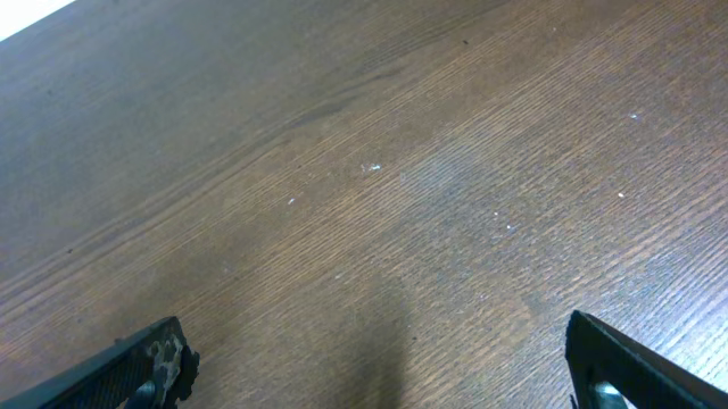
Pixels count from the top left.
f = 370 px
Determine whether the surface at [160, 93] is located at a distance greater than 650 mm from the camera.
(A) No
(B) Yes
(A) No
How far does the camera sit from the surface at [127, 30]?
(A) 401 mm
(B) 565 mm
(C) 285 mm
(A) 401 mm
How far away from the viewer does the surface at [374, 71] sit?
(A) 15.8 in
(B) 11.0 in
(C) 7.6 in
(B) 11.0 in
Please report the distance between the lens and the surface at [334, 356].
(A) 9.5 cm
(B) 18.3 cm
(B) 18.3 cm
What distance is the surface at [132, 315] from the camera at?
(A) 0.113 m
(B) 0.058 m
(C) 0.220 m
(C) 0.220 m
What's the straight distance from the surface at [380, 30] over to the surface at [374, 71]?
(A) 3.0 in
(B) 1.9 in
(B) 1.9 in
